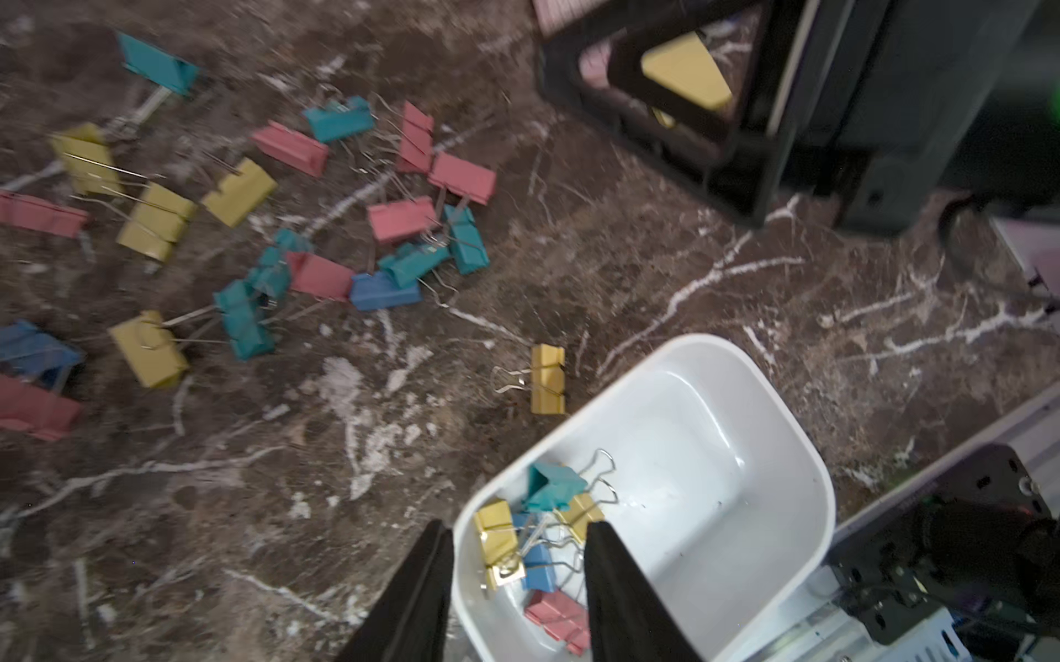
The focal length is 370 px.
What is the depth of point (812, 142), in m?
0.084
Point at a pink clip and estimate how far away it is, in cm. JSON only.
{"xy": [289, 145], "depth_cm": 30.9}
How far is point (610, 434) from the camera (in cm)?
30.4
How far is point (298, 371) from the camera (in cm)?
29.4
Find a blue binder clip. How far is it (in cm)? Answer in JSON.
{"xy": [152, 63], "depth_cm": 31.1}
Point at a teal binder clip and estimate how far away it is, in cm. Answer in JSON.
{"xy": [557, 484], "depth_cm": 25.0}
